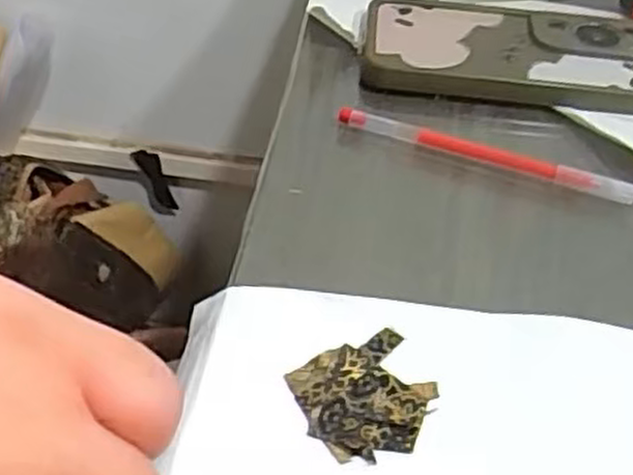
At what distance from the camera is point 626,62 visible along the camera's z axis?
430 mm

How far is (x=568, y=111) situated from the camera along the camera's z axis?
0.416m

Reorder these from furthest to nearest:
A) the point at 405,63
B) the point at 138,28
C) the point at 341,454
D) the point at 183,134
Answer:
the point at 183,134 > the point at 138,28 > the point at 405,63 > the point at 341,454

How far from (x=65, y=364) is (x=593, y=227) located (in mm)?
264

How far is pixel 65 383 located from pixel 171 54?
65.9 cm

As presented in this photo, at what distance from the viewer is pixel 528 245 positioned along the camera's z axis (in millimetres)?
362

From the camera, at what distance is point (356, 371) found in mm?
289

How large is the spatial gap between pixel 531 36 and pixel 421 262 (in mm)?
165

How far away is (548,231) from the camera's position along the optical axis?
363 mm

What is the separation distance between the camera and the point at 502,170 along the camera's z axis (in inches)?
14.83

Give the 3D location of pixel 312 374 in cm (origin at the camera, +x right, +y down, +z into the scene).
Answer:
(-0.1, 4.9, 28.8)

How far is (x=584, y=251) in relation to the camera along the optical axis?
1.172 feet

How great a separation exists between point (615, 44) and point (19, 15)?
0.547 meters

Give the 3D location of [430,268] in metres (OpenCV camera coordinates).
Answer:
(0.051, 0.014, 0.360)

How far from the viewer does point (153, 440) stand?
186 millimetres

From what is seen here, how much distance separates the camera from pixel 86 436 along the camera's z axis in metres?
0.168

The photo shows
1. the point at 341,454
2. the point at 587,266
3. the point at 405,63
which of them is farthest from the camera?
the point at 405,63

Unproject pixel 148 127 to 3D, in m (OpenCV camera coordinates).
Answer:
(-0.176, -0.116, 0.857)

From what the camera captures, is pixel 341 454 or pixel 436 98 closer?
pixel 341 454

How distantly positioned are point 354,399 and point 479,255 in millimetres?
110

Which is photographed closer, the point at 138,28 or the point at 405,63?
the point at 405,63

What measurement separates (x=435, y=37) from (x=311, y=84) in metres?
0.073

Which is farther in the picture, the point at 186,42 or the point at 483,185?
the point at 186,42
